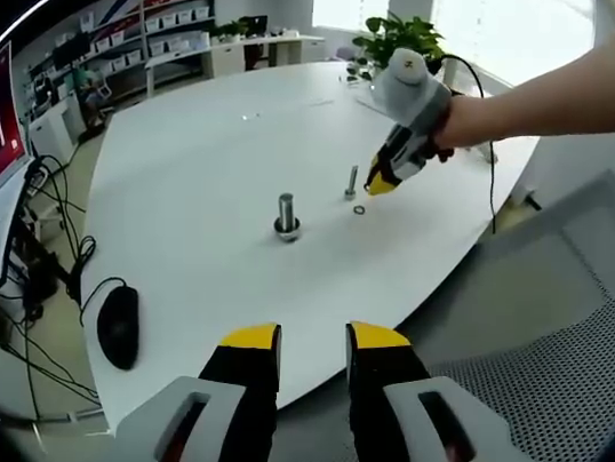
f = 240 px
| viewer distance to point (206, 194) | 39.1cm |
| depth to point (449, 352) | 22.7cm |
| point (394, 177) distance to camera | 28.7cm |
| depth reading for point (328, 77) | 91.3cm |
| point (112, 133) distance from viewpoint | 59.5cm |
